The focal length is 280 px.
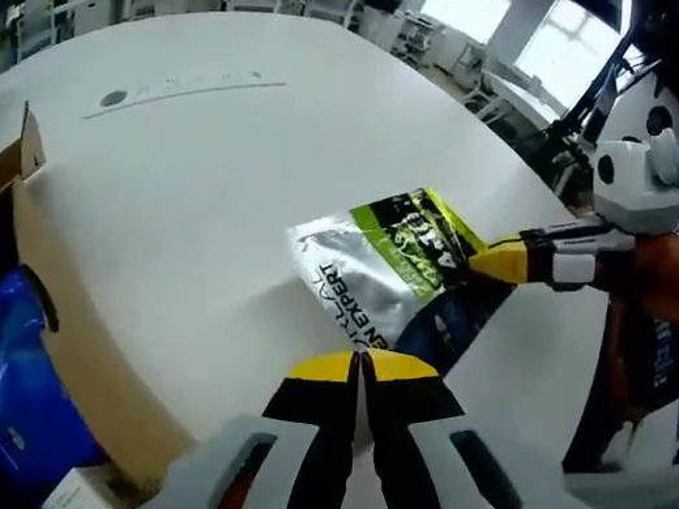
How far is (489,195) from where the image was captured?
326mm

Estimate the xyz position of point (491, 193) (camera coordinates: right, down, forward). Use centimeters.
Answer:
(20.9, -8.1, 33.2)

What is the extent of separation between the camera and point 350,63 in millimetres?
467

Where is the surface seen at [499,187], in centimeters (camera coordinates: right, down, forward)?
(23.7, -9.7, 35.2)

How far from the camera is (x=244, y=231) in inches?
7.47

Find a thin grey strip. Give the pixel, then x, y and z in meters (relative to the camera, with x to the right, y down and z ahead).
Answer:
(186, 93), at (-0.196, -0.190, 0.259)

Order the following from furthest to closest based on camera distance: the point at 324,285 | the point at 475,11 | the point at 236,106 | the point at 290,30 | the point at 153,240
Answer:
the point at 475,11 > the point at 290,30 > the point at 236,106 > the point at 153,240 > the point at 324,285

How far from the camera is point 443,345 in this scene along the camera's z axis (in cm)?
15.3

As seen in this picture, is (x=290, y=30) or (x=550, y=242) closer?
(x=550, y=242)

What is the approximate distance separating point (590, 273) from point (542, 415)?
0.14 meters

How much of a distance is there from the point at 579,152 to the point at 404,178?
54.4 centimetres

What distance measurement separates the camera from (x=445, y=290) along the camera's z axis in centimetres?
17.0

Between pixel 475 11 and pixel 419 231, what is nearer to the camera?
pixel 419 231

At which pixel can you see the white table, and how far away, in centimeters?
(197, 179), 20.0 centimeters

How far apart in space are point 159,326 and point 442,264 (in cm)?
18.6

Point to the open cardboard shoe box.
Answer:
[60, 341]

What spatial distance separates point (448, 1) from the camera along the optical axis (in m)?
3.12

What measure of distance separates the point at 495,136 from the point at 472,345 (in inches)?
20.14

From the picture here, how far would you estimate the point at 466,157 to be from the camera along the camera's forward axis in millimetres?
370

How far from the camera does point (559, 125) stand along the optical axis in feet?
1.78
